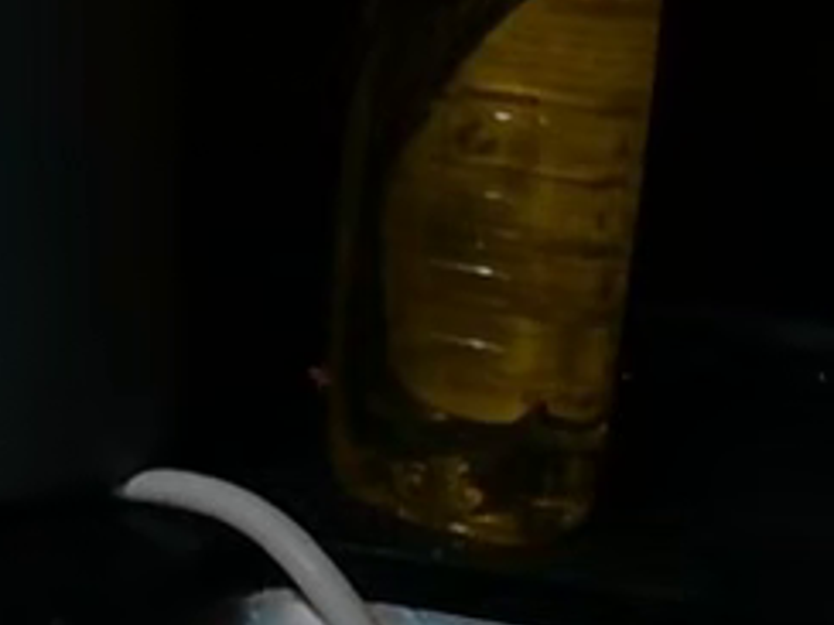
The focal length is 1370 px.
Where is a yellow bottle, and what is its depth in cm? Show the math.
Position in the image: (504, 114)
Edge pixels: (357, 110), (645, 143)
Size in pixels = √((645 − 357)² + (143 − 110)²) = 290 px
Physical size ≈ 8.0 cm
Depth = focal length × physical size / size in pixels = 1370 × 8.0 / 290 = 37.8 cm
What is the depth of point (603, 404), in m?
0.386
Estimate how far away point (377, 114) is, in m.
0.370
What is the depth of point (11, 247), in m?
0.331
